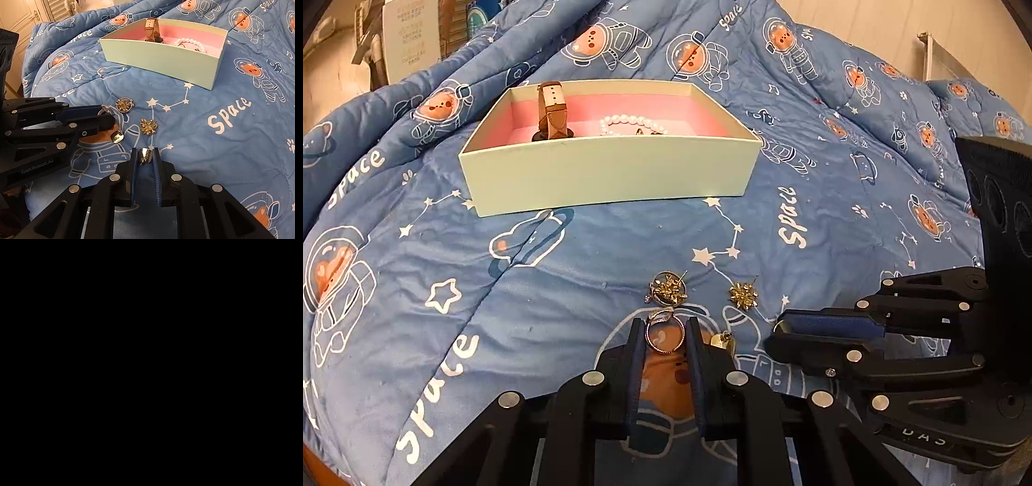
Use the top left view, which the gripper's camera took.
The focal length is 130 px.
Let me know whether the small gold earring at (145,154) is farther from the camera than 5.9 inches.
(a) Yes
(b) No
b
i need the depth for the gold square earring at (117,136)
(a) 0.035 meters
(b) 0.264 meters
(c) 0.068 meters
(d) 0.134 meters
d
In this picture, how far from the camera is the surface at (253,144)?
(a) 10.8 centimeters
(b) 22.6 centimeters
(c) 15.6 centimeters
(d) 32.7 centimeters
a
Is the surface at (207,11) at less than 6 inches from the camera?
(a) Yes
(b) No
b
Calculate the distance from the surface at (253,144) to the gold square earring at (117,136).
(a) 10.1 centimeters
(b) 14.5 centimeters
b
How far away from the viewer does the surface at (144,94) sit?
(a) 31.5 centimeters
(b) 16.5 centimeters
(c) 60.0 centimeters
b
